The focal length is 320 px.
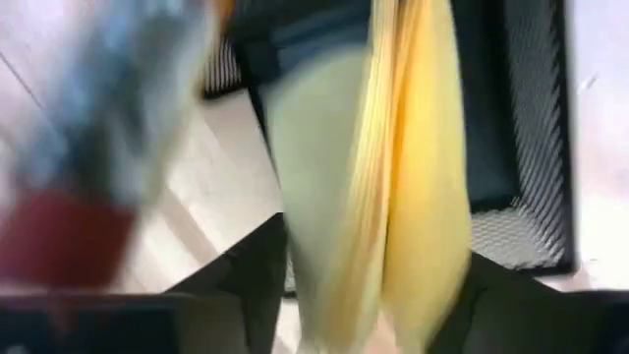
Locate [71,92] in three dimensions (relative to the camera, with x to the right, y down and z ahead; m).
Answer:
(-0.131, -0.045, 0.171)

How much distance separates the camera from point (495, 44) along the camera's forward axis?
0.123 meters

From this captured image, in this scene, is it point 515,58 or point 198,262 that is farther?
point 198,262

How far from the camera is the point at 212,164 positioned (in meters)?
0.171

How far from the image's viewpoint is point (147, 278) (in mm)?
217

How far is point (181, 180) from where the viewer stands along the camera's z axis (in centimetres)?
17.9

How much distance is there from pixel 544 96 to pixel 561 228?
0.063m

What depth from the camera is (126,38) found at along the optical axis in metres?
0.153

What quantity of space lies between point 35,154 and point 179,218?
9.8cm

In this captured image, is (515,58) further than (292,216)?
Yes

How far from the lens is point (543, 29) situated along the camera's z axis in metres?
0.118

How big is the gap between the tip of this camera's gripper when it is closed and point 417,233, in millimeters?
34

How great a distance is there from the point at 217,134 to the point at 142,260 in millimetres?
111

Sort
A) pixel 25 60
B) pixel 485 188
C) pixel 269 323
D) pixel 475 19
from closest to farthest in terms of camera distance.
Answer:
pixel 269 323
pixel 475 19
pixel 485 188
pixel 25 60

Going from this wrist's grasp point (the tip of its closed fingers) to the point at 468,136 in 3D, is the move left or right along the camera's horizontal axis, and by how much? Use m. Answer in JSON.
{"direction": "right", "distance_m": 0.056}

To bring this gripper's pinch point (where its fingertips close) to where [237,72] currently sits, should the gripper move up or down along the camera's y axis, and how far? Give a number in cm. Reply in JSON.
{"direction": "up", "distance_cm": 6.7}

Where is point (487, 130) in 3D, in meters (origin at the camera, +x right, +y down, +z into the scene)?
(0.074, -0.020, 0.136)

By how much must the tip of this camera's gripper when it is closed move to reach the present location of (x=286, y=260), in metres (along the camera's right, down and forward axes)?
(-0.019, 0.008, -0.009)

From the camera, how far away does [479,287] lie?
0.063 meters

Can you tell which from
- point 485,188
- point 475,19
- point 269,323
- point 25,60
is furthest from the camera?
point 25,60

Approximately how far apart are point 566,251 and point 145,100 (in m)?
0.220

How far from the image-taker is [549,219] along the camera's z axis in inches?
5.73

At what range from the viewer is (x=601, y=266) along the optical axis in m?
0.149

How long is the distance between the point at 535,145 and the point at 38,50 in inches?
9.66

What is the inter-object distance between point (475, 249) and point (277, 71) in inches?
5.05

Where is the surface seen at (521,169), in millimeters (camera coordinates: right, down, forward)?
(91, -3, 139)

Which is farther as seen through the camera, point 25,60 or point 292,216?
point 25,60
